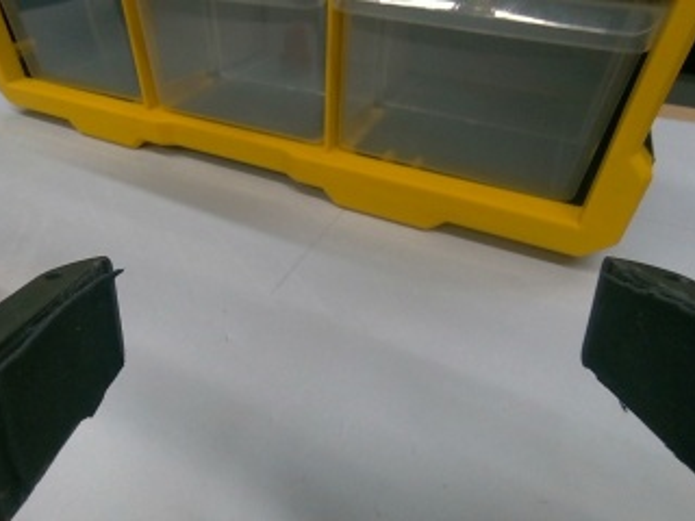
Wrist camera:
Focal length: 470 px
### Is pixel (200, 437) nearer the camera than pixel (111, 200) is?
Yes.

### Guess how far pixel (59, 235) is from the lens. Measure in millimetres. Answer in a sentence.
Seen from the camera, pixel (59, 235) lies at a depth of 220 millimeters.

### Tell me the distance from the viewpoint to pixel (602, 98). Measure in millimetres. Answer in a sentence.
From the viewpoint of this photo, pixel (602, 98) is 181 millimeters away.

